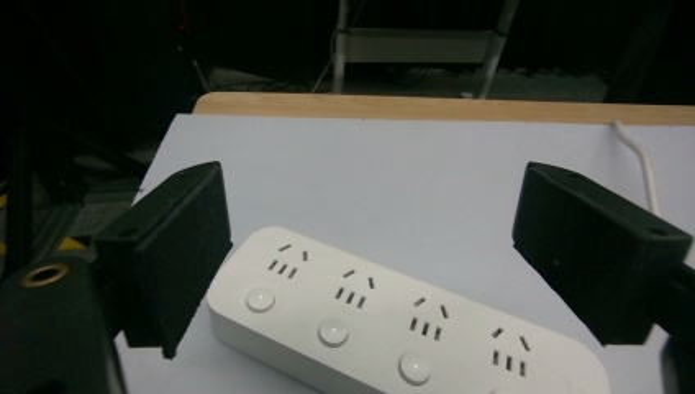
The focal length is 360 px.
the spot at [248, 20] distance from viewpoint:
65.4in
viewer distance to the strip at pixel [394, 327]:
7.4in
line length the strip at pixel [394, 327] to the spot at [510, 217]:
6.7in
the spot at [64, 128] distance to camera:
42.5in
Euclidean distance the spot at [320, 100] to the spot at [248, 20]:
56.5in
